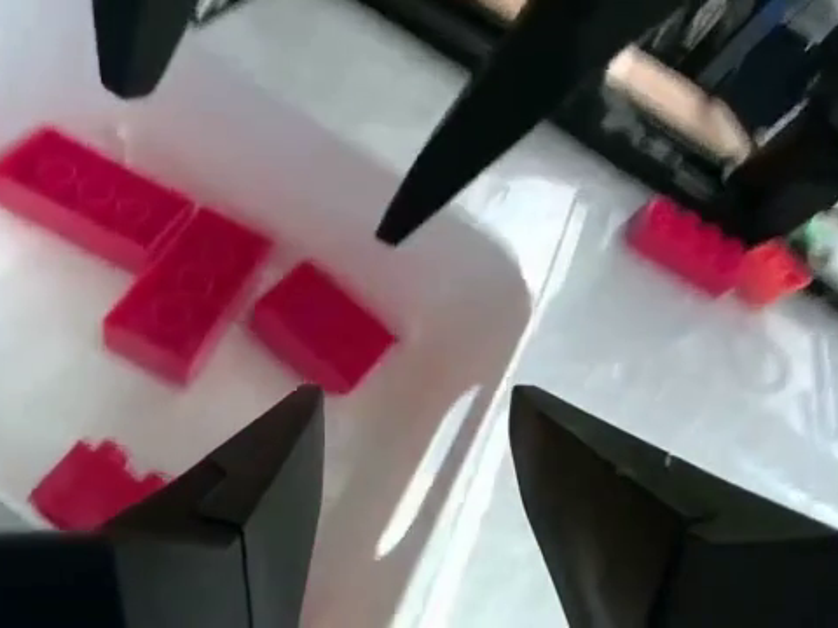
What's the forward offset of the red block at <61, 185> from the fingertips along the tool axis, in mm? Approximately 117 millimeters.
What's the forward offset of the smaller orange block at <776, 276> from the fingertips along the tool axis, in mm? Approximately 234 millimeters.
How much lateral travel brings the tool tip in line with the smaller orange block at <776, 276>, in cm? Right 23.9 centimeters.
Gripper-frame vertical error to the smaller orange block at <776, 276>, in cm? Down 4.2 centimeters.
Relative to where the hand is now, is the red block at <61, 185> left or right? Left.
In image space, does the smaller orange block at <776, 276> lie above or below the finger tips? Above.
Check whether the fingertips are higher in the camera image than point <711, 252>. No.
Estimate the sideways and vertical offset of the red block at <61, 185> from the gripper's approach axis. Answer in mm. Left 121 millimeters, then up 27 millimeters.
